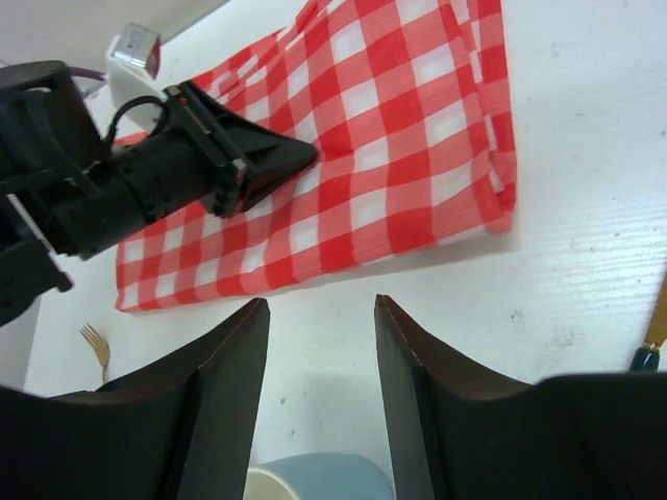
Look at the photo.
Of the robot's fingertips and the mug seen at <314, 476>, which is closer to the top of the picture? the robot's fingertips
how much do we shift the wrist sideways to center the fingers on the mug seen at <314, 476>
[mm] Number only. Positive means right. -7
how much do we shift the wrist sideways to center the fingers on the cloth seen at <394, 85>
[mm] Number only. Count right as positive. +54
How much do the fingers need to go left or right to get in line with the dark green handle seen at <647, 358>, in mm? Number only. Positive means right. +170
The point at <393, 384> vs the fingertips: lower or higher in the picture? lower
